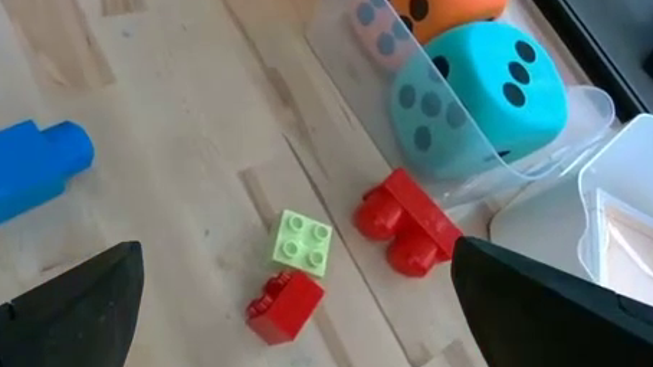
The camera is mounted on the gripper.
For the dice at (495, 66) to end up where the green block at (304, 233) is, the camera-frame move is 11.7 centimeters left, 10.0 centimeters down and 1.4 centimeters back.
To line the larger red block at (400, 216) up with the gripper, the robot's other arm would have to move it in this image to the left.
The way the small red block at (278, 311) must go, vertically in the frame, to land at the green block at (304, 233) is up.
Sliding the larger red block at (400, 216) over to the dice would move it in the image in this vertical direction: up.
